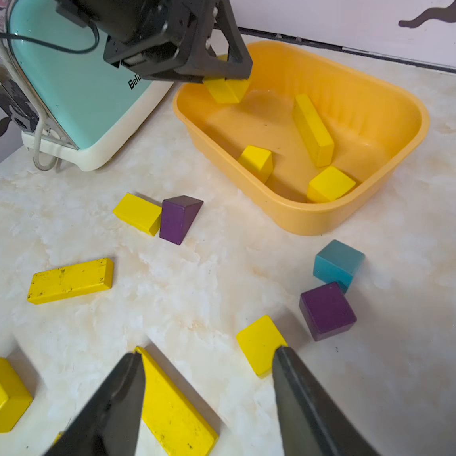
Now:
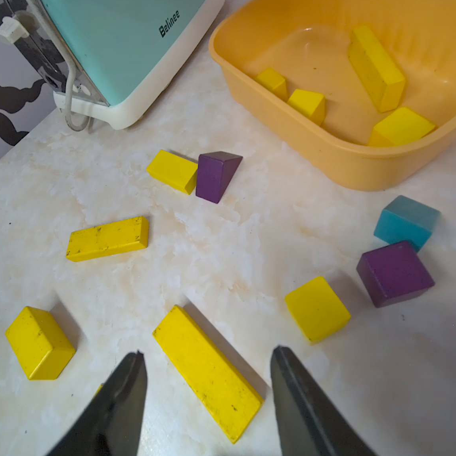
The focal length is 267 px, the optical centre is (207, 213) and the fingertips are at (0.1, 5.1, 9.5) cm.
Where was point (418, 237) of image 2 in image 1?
[344, 278]
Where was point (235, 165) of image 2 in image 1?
[196, 209]
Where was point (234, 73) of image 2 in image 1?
[193, 129]
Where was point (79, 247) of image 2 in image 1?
[42, 289]
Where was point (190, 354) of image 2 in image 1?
[149, 395]
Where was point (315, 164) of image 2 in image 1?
[265, 211]
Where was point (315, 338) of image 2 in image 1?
[262, 372]
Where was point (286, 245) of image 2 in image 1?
[240, 285]
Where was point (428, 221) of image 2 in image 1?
[351, 264]
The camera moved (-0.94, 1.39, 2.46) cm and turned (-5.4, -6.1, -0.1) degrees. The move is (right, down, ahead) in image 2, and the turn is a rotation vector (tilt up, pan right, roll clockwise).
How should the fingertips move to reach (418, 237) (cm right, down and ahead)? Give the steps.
Same point in image 1: (344, 278)
Lens distortion: small
With the camera's turn undone = (344, 278) rotated by (5.4, 6.1, 0.1) degrees = (379, 255)
Disparity in x = 379 − 418 = -39 px
Pixels from centre = 379 − 207 = 172 px
Depth = (focal length × move right − pixels from centre × move ahead) / disparity = (267 × (-0.94) − 172 × 2.46) / (-39) = (-250.98 − 423.12) / (-39) = -674.1 / (-39) = 17.3 cm
Right of the camera ≈ 13.7 cm
Down from the camera ≈ 1.4 cm
Offset = (right, down, depth) − fingertips = (13.7, 1.4, 17.3) − (0.1, 5.1, 9.5) = (13.6, -3.7, 7.8) cm
Between the fingers? no
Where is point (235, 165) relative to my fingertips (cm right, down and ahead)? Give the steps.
Same point in image 1: (196, 209)
Lens distortion: small, but non-square pixels can throw off triangulation
Depth by eye ≈ 27.7 cm
Right of the camera ≈ 2.8 cm
Down from the camera ≈ -4.7 cm
Offset = (right, down, depth) − fingertips = (2.8, -4.7, 27.7) − (0.1, 5.1, 9.5) = (2.7, -9.8, 18.2) cm
Between the fingers? no
